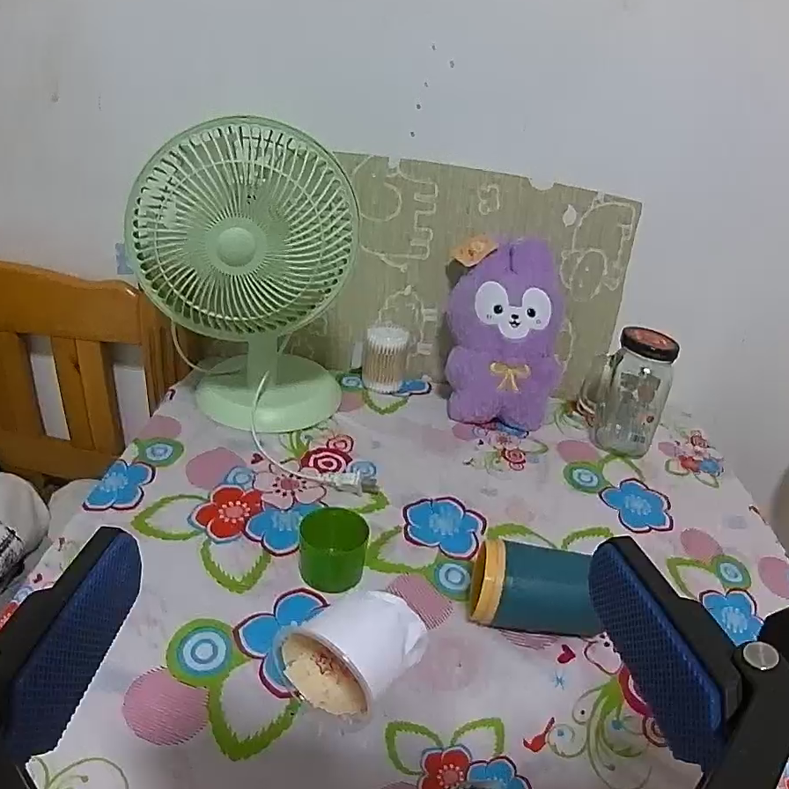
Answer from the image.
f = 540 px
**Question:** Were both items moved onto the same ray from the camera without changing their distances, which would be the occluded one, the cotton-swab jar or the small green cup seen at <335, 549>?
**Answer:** The cotton-swab jar

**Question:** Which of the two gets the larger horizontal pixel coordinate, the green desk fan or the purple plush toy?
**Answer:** The purple plush toy

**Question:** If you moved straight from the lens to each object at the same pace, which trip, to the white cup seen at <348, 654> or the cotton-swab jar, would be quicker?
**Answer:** The white cup

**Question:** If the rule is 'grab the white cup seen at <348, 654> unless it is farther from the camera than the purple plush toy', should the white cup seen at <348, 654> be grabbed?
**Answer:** Yes

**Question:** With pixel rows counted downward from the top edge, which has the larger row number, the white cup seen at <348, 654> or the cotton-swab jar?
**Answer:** The white cup

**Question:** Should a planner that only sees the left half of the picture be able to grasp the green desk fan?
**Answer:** Yes

